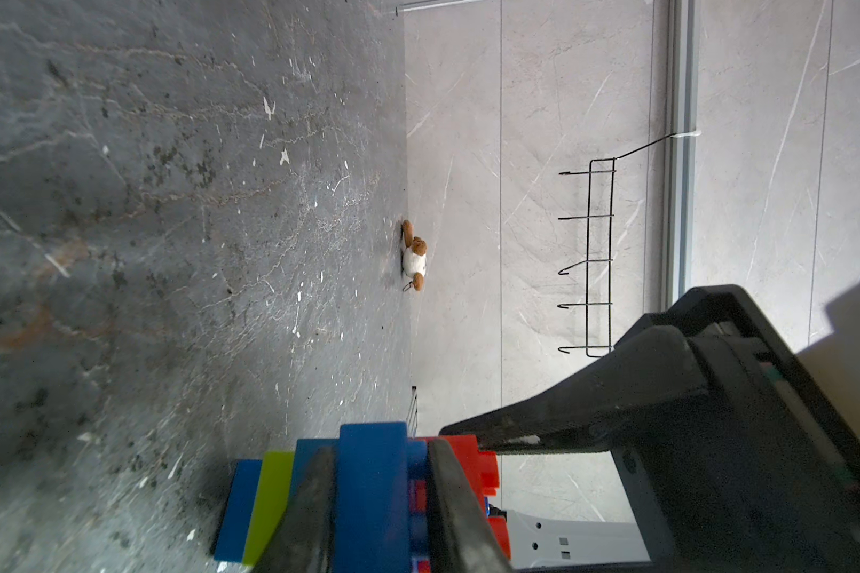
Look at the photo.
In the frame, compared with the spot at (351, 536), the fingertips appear higher.
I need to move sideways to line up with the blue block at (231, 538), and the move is 0.055m to the left.
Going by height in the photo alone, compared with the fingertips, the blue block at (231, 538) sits lower.
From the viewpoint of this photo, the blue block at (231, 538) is 0.131m away.
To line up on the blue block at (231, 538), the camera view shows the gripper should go down.
